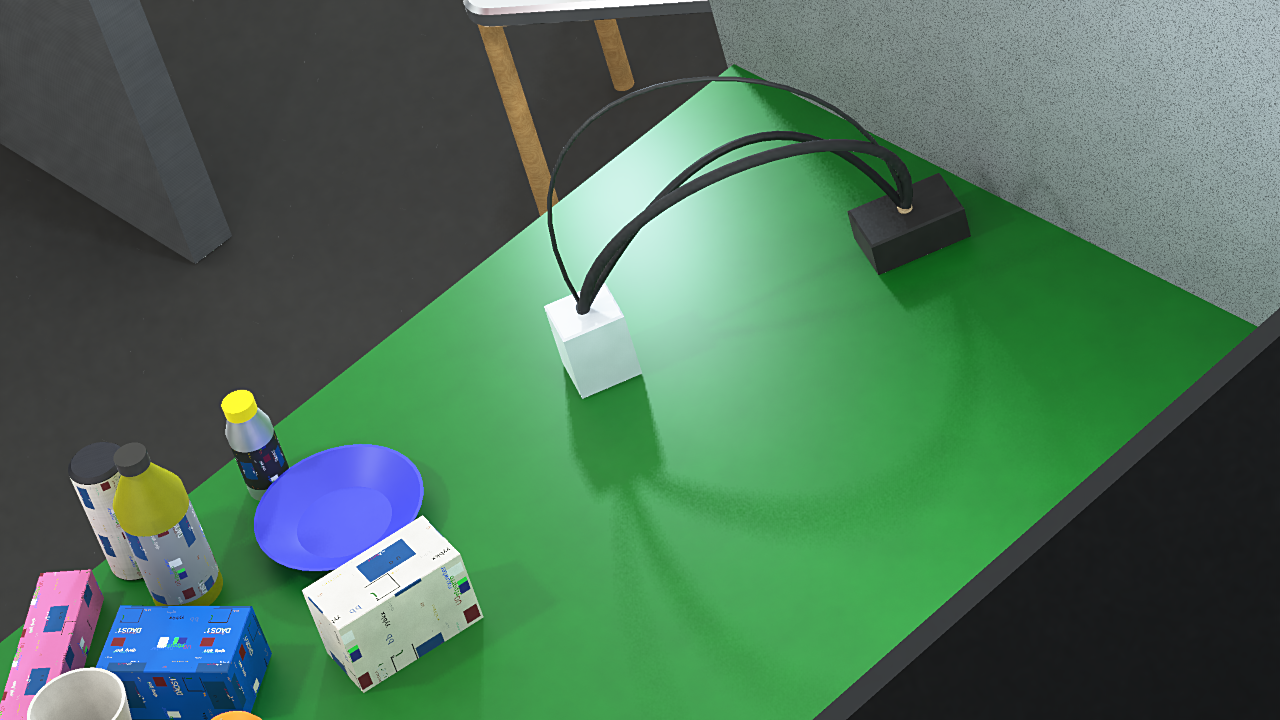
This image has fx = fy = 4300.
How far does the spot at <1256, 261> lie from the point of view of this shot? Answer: 12.3 ft
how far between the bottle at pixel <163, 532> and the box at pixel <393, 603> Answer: 0.8 ft
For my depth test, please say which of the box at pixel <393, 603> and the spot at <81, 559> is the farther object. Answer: the spot at <81, 559>
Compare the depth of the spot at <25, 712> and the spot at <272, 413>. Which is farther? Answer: the spot at <272, 413>
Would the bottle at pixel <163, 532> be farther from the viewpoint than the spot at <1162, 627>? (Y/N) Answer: Y
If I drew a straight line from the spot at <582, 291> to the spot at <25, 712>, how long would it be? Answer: 2.1 ft
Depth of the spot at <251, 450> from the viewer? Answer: 12.9 ft
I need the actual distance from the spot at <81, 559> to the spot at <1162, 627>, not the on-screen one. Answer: 7.8 ft
